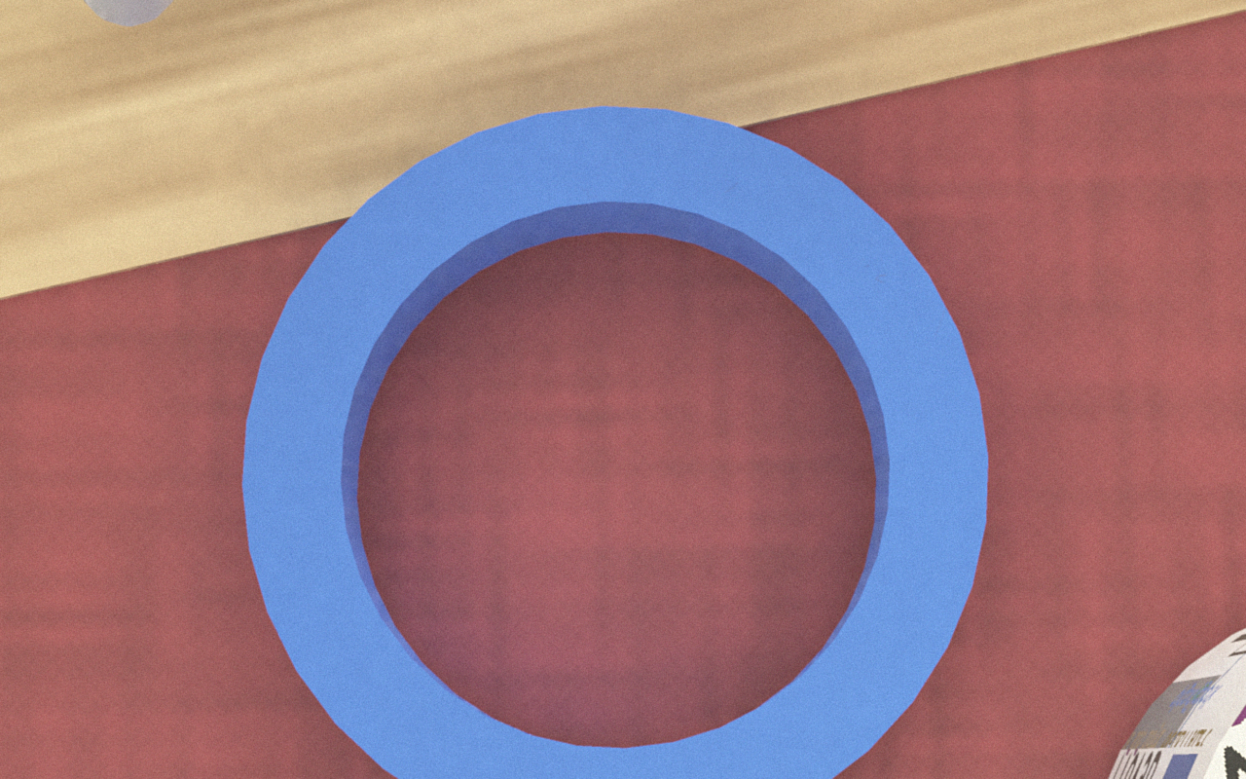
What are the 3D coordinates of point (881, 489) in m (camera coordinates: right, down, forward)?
(0.037, 0.014, 0.426)

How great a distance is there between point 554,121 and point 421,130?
0.032 m

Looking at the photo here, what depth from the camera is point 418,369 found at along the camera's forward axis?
0.441 metres

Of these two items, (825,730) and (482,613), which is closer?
(825,730)

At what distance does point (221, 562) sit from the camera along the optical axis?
1.435 ft

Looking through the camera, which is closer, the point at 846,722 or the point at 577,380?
the point at 846,722

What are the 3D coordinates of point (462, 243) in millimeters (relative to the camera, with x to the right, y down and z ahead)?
(-22, -20, 417)

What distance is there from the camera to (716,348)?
1.447 ft

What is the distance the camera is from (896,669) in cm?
40.9

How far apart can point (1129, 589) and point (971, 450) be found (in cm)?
4.0

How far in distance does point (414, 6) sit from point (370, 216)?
0.144 ft

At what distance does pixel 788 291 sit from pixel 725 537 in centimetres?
3.7

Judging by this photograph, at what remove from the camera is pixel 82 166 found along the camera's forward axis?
0.443 m

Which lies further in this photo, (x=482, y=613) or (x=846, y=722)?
(x=482, y=613)

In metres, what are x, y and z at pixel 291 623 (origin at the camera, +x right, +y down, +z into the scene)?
(-0.046, 0.032, 0.411)

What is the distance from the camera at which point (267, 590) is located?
0.411 m

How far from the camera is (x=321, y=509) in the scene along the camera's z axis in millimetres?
412

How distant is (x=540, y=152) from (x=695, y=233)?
2.8cm

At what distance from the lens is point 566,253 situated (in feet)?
1.453

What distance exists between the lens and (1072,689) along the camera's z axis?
43.4cm

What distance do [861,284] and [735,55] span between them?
48 millimetres
